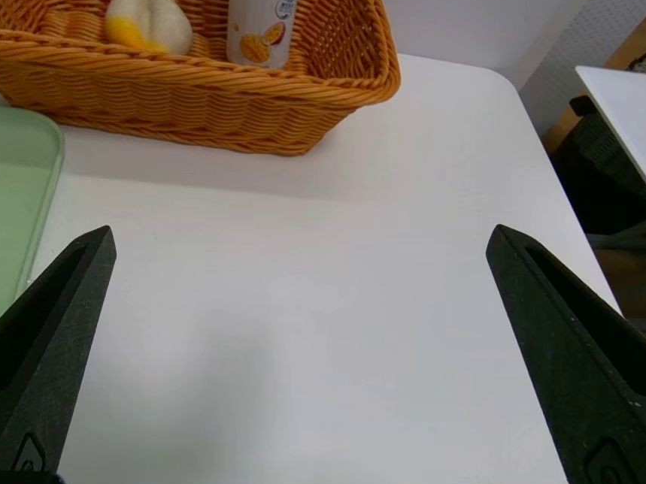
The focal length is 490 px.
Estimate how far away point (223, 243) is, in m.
0.321
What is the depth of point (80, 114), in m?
0.340
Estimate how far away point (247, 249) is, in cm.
32.2
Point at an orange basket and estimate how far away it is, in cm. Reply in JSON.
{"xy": [191, 98], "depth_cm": 30.8}
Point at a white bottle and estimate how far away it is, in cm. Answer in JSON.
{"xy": [258, 12], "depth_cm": 34.5}
